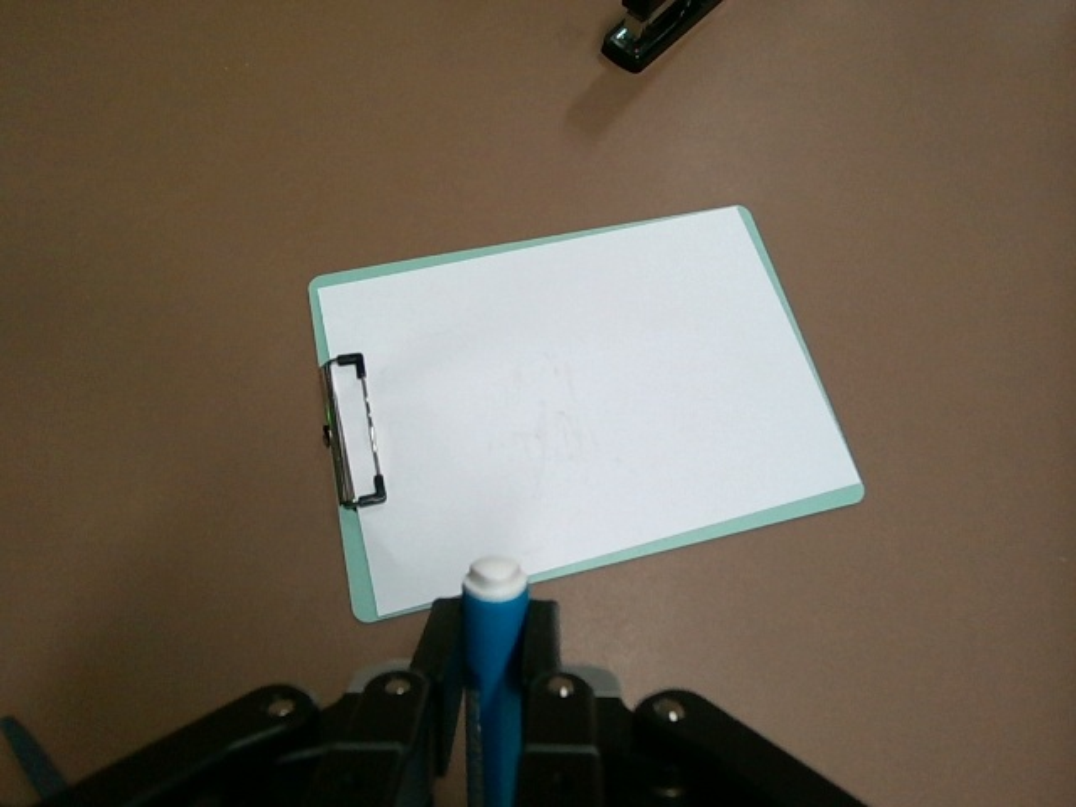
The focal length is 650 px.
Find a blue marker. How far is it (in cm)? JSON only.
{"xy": [495, 584], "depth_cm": 14.8}
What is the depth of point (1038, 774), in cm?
34.8
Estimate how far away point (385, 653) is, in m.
0.348
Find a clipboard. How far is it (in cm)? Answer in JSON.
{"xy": [577, 402], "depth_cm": 40.5}
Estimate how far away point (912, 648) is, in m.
0.367
